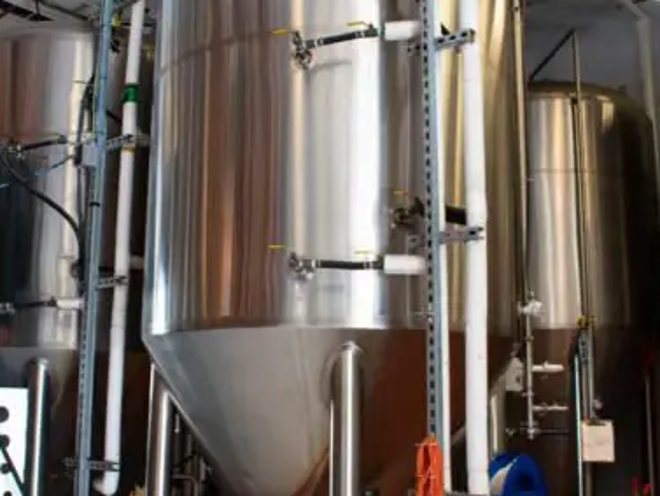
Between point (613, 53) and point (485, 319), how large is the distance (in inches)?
179

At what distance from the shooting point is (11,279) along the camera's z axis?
371cm

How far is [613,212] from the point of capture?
5.15 m

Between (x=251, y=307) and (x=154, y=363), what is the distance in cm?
55

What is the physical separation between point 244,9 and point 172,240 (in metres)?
0.73

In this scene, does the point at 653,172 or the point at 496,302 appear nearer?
the point at 496,302

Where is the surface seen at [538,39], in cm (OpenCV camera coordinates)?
(154, -154, 675)

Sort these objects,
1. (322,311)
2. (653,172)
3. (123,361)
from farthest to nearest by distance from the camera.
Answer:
(653,172) → (123,361) → (322,311)

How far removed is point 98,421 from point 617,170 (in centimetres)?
325

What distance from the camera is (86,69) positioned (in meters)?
3.84

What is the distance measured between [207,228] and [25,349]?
1375 millimetres

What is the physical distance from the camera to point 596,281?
500cm

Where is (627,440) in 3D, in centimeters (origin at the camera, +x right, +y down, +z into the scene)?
(178, 115, 549)

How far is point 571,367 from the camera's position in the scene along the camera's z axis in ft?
15.7

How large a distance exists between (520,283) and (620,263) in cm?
232

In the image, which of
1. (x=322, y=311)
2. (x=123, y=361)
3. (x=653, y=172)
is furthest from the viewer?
(x=653, y=172)

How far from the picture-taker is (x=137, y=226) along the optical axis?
12.1ft

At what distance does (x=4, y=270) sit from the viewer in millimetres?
3733

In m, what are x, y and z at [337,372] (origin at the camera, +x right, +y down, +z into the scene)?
(0.02, 0.33, 2.39)

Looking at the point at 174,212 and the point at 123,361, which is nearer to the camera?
the point at 174,212

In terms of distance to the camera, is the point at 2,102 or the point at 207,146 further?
the point at 2,102

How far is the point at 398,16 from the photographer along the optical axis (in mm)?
2555

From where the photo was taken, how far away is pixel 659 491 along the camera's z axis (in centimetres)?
563
